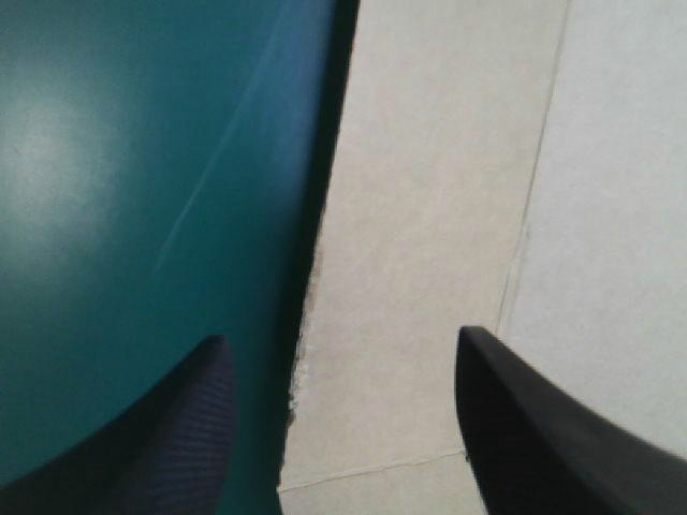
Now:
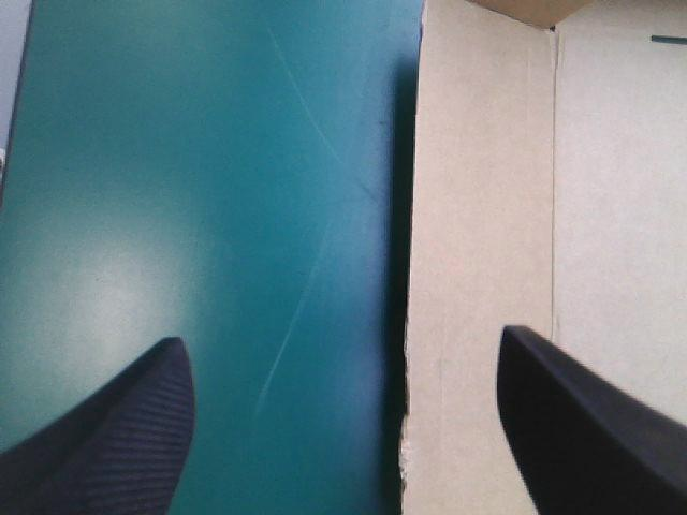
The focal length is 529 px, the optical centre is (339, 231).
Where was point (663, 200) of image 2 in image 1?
out of view
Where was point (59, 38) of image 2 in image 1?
out of view
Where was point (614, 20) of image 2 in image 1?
out of view
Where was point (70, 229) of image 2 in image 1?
out of view
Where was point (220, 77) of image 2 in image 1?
out of view
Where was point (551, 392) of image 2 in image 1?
on the gripper
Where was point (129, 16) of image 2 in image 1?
out of view
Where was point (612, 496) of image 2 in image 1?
on the gripper
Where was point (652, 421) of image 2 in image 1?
on the gripper
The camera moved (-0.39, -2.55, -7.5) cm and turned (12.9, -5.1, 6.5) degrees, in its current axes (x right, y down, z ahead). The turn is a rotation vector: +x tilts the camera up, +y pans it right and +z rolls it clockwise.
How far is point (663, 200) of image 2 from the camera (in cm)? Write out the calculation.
Match in image 1: out of view, so can't triangulate
Depth by eye ≈ 33.1 cm
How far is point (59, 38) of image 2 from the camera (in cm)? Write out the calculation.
Match in image 1: out of view, so can't triangulate
Depth by eye ≈ 25.1 cm
